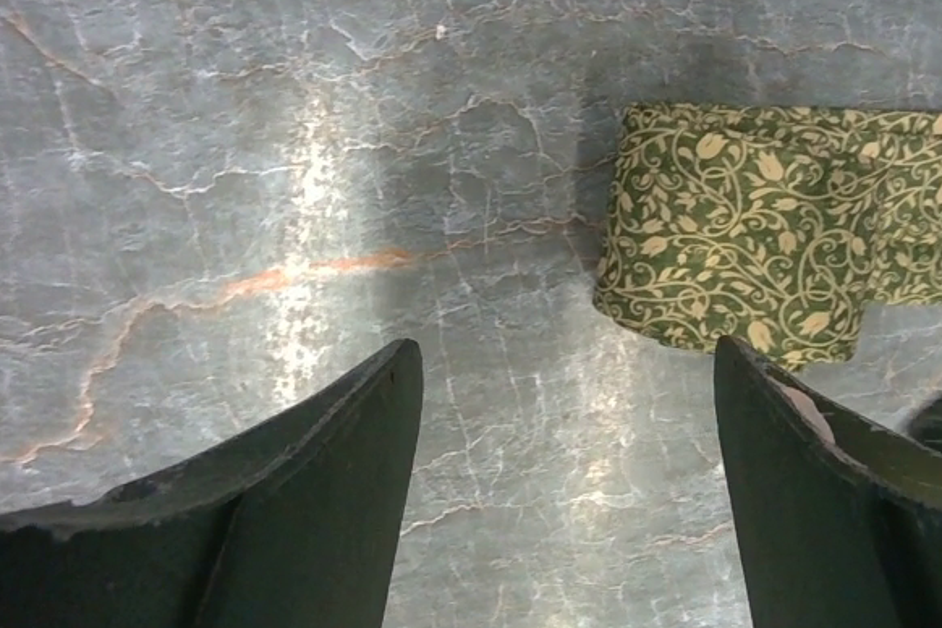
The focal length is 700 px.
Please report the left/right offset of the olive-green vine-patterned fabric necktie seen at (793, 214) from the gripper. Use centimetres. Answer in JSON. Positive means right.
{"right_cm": 5.5}
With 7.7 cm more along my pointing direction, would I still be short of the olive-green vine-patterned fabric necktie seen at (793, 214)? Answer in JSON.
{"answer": false}
